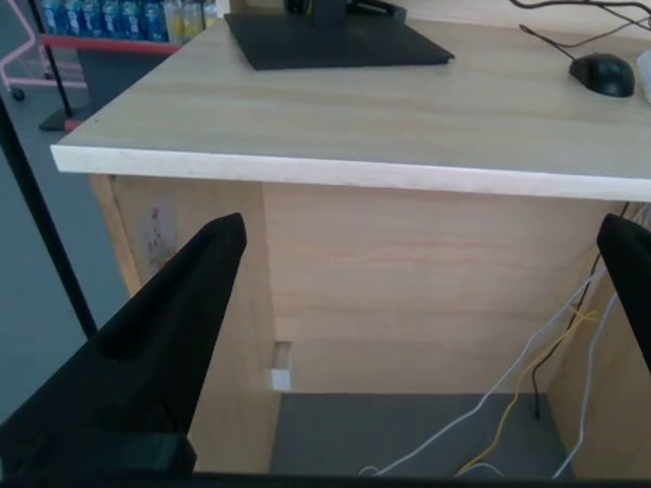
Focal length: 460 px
To put the bottle where the black mouse is, should it go right or left in the photo? Answer: Right.
Can you tell whether the bottle is farther from the camera or closer to it than the black mouse? Answer: Farther.
